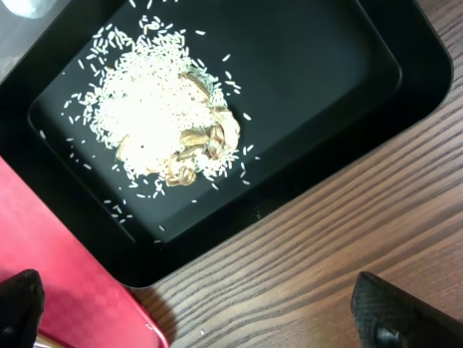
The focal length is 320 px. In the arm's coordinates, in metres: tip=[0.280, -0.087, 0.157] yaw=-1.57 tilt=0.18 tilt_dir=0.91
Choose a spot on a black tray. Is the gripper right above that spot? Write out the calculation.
Black tray: at (338, 64)
Where the gripper would land: (228, 148)
Gap right in the picture: about 0.072 m
Gap up in the picture: about 0.062 m
Picture right, in the arm's axes = (cos(yaw), sin(yaw)) = (cos(-1.57), sin(-1.57)) = (0.001, -1.000)
Picture up, in the arm's axes = (-sin(yaw), cos(yaw)) = (1.000, 0.001)
Move = gap right * picture right + gap up * picture up = 0.072 * (0.001, -1.000) + 0.062 * (1.000, 0.001) = (0.062, -0.072) m
New position = tip + move = (0.280, -0.087) + (0.062, -0.072) = (0.342, -0.159) m
Distance to move = sqrt(0.062^2 + (-0.072)^2) = 0.095 m
Lined up (within 0.02 m)? 0.095 >= 0.02, so no
